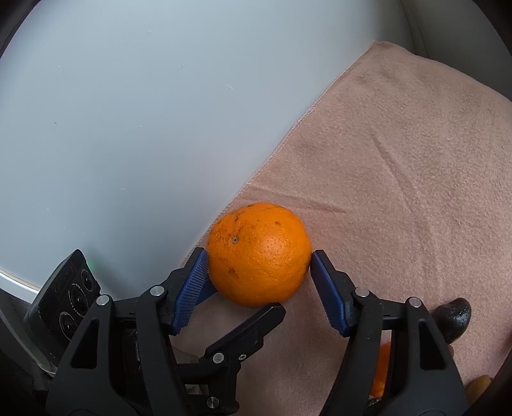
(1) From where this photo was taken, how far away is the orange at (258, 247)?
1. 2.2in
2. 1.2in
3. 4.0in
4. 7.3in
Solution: 3.
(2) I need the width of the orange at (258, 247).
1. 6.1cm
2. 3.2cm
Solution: 1.
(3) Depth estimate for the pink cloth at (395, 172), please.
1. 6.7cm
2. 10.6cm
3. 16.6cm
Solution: 2.
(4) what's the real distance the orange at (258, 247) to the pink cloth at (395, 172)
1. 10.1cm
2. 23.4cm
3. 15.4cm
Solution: 1.
